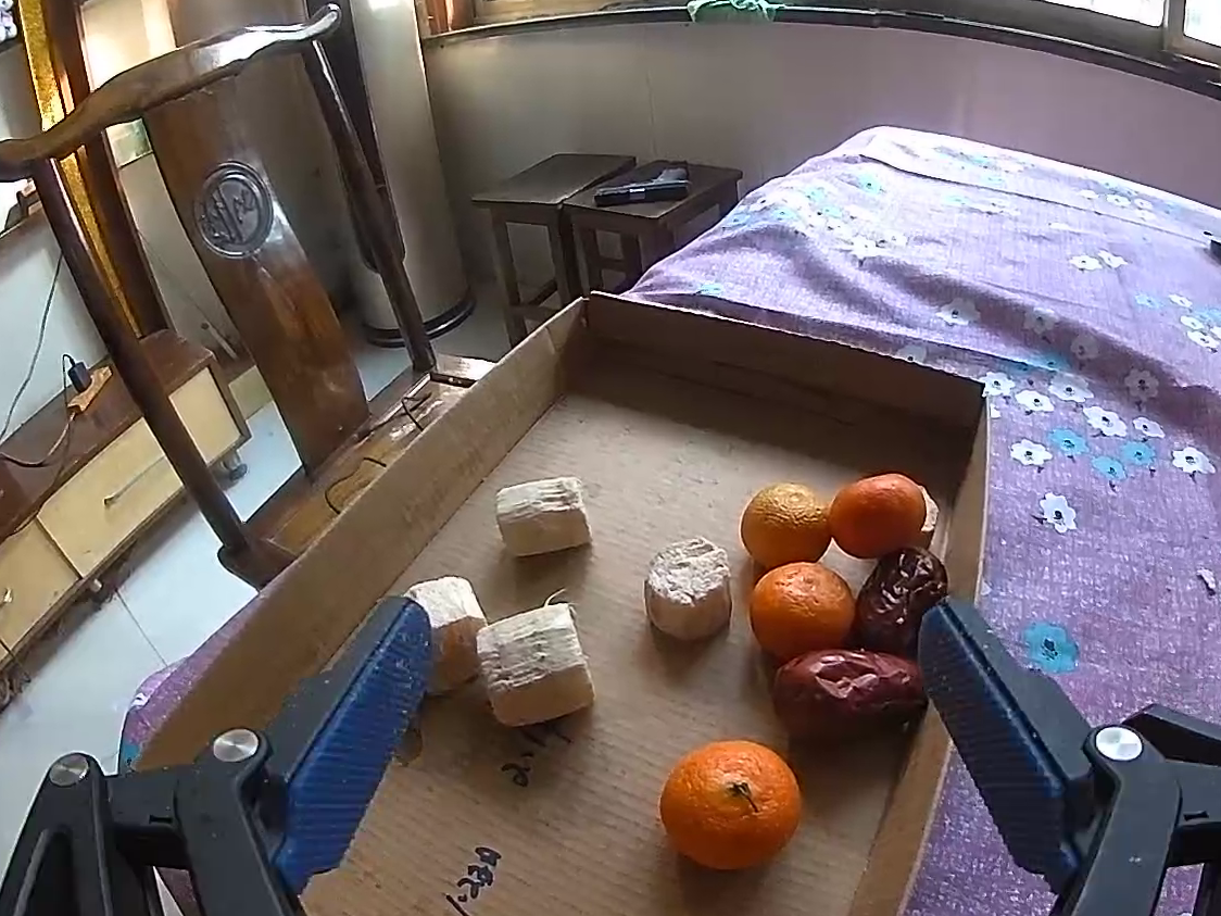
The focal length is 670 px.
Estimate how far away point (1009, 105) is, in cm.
113.0
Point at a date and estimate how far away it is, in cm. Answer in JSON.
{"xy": [827, 692], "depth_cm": 17.3}
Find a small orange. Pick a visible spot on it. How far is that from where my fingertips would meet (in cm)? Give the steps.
Where the fingertips would meet: at (676, 591), depth ≈ 13.1 cm
Small orange: at (802, 609), depth ≈ 19.9 cm
Forward = object depth − fingertip depth = 19.9 − 13.1 = 6.8 cm
Right of the fingertips ≈ 3.9 cm
Down from the fingertips ≈ 2.5 cm
Total distance = √(forward² + right² + down²) = √(6.8² + 3.9² + 2.5²) = 8.2 cm
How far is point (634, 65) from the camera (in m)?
1.492
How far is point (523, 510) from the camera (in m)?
0.234
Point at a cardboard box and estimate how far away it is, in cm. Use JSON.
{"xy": [676, 413], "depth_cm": 31.8}
